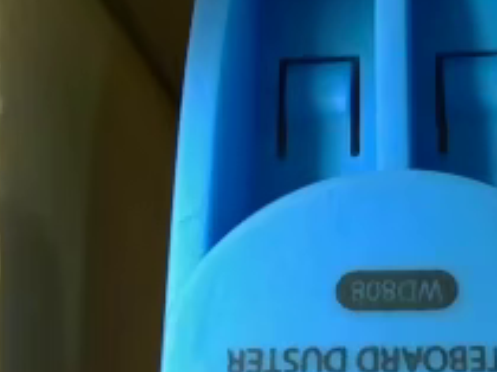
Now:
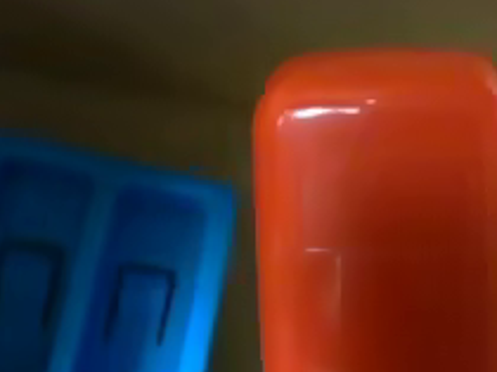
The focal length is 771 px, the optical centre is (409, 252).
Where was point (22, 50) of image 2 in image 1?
hidden
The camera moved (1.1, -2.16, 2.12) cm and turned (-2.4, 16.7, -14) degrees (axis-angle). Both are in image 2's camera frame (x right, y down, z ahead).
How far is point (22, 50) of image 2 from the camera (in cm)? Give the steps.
In image 1: hidden, so can't triangulate
Depth ≈ 16.1 cm
